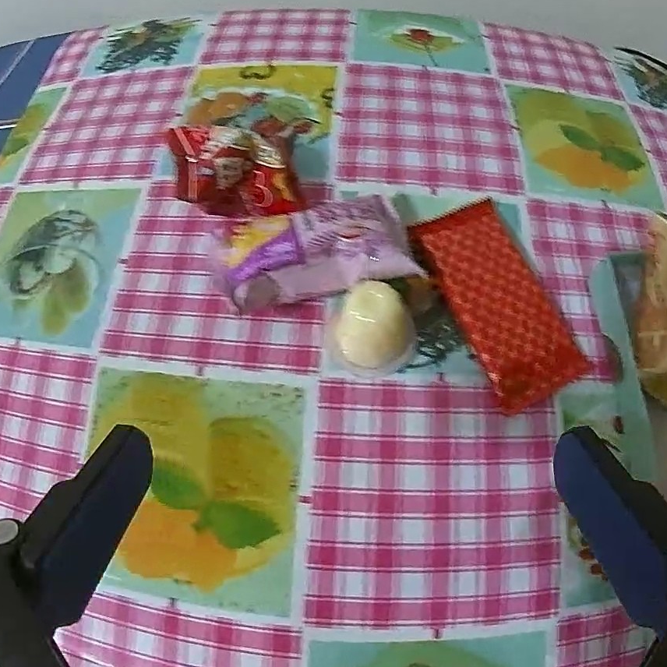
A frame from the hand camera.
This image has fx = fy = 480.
Input: If every pixel's y is replaced by the image height minus y, which side of the purple packet at column 337, row 245 does the red foil bar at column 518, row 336 land on, right or left? Format: JSON
Output: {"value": "right"}
Input: If the red foil bar were nudged toward the picture's centre line, which way would it travel, left or right? Format: JSON
Output: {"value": "left"}
